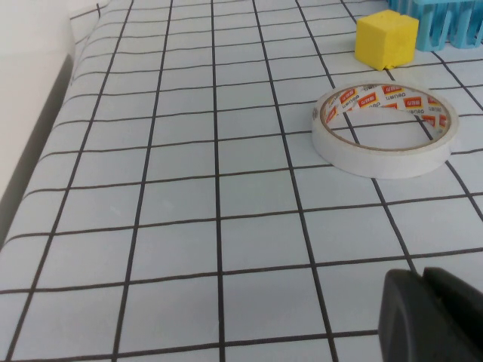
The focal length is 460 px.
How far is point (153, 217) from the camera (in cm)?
29.8
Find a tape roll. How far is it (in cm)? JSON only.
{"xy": [356, 158], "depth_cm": 31.1}
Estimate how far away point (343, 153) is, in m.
0.316
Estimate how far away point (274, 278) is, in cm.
25.4
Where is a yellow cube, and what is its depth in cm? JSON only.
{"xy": [386, 34], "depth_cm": 41.3}
